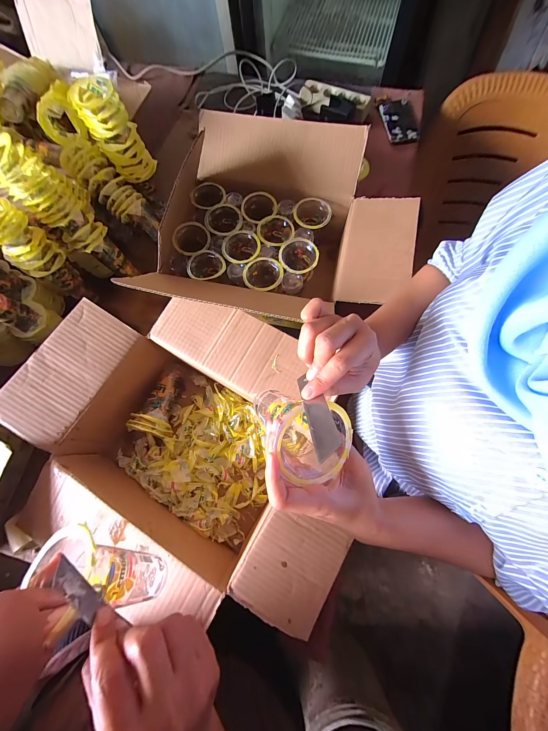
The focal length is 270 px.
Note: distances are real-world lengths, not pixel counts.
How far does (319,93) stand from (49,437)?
106.9cm

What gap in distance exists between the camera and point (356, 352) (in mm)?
207

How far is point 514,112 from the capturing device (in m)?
0.831

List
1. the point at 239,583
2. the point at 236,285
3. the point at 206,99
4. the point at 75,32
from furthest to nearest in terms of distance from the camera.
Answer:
the point at 206,99
the point at 75,32
the point at 236,285
the point at 239,583

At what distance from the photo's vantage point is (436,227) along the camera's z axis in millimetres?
1051

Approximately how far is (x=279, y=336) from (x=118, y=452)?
0.397m

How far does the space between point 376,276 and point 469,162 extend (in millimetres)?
856

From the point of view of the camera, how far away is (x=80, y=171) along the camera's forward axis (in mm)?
531

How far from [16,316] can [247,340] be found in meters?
0.447

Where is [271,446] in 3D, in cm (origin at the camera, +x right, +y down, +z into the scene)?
(-0.2, 6.5, 21.2)

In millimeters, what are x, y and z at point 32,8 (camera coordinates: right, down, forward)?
(-572, -845, 629)

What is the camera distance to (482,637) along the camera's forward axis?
36.13 inches

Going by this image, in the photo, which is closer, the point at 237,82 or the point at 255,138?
the point at 255,138

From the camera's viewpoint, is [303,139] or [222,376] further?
[303,139]

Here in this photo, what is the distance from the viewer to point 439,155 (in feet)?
2.898

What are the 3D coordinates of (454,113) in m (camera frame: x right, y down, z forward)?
(0.559, -0.780, 0.823)

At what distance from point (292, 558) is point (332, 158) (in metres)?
0.681

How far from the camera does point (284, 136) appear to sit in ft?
1.672

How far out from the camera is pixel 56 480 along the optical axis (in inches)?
16.14

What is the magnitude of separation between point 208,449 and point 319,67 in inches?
55.41

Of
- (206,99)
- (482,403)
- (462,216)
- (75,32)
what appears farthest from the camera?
(462,216)

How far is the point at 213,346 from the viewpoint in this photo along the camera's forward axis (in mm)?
443

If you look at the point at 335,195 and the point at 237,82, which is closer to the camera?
the point at 335,195
